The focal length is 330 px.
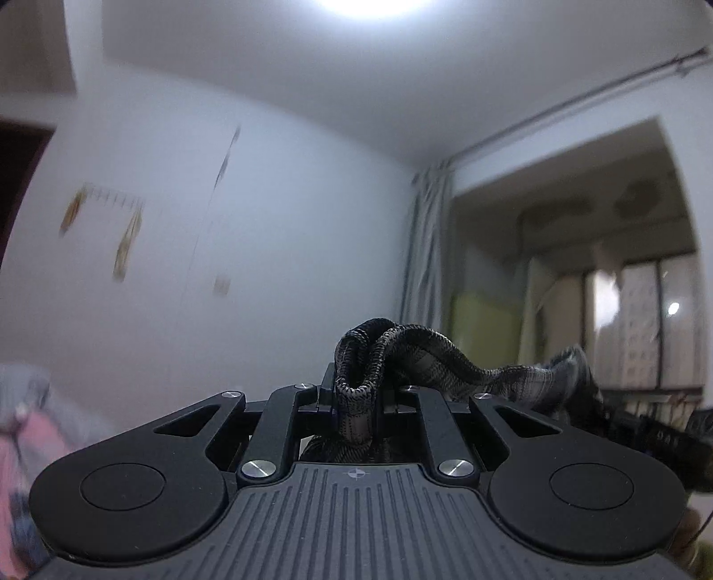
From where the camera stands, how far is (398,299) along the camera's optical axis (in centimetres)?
224.1

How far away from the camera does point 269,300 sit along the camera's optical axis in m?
1.851

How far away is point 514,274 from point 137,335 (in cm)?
280.6

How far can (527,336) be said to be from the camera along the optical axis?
2349 mm

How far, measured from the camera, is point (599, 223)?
2.355 metres

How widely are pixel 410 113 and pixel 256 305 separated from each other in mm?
1526

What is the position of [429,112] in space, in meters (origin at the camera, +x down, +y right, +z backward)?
(-1.153, 0.452, -1.862)

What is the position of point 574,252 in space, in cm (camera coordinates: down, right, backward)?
(-40.1, 207.5, -269.8)

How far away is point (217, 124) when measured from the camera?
1.785 metres

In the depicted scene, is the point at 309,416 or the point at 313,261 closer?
the point at 309,416

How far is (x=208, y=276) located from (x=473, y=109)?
1.850m

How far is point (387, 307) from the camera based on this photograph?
7.218 feet

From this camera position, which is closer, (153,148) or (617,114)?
(617,114)

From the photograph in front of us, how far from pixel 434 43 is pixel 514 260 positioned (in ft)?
6.732

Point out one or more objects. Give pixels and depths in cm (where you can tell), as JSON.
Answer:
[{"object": "dark grey plaid garment", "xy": [401, 352]}, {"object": "curtain", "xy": [424, 249], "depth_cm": 213.4}]

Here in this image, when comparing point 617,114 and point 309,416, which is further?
point 617,114

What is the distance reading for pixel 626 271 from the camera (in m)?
2.451

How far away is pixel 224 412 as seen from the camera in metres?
0.080
